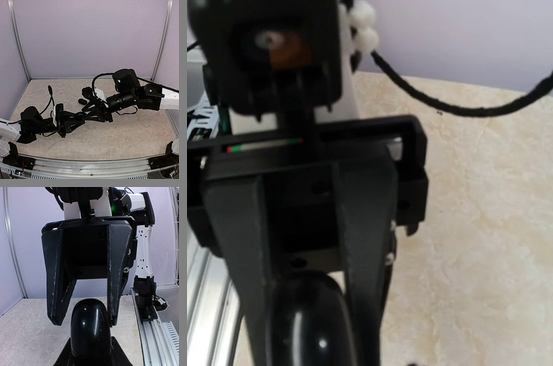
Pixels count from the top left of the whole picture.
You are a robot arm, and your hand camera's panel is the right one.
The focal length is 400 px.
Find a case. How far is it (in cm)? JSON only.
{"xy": [308, 327], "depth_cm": 8.6}
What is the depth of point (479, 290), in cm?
40.4
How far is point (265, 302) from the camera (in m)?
0.114
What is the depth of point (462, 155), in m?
0.535
